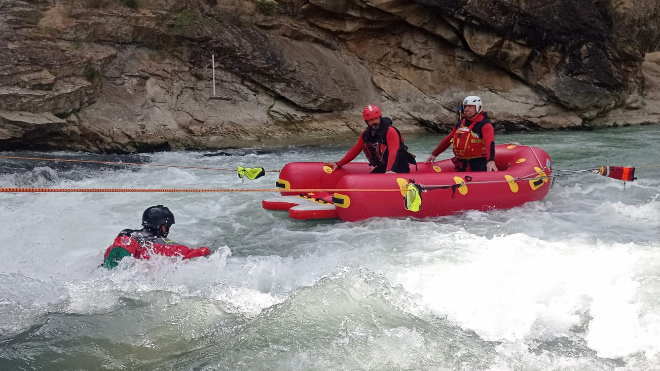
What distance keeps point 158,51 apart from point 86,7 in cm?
143

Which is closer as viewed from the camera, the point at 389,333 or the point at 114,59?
the point at 389,333

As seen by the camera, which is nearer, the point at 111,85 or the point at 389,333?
the point at 389,333

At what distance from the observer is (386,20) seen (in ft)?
41.4

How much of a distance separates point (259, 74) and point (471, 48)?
5.11m

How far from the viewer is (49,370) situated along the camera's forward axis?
2.52m

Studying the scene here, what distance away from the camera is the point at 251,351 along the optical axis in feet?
8.88

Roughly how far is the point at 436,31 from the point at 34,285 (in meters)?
11.1

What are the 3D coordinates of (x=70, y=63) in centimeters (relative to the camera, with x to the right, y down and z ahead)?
(-440, -206, 920)

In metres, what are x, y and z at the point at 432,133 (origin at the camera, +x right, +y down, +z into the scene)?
(2.38, -1.21, 12.54)

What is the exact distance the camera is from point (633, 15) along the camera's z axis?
13954 mm

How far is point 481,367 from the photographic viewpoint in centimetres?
261

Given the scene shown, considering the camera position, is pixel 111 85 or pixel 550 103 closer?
pixel 111 85

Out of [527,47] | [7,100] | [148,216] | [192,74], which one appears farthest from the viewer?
[527,47]

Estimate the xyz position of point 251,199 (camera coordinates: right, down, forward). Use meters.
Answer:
(-0.92, 0.16, 6.30)

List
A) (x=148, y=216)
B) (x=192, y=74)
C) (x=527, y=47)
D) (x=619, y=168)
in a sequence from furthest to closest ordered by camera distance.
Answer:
(x=527, y=47) > (x=192, y=74) > (x=619, y=168) > (x=148, y=216)

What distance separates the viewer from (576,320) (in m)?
3.07

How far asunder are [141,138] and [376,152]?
5.48m

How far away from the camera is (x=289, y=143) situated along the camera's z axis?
10.8 m

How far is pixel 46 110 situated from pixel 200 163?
2.72 m

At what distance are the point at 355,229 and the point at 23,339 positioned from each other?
2.87 metres

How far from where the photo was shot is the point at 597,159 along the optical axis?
29.0 ft

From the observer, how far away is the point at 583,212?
559cm
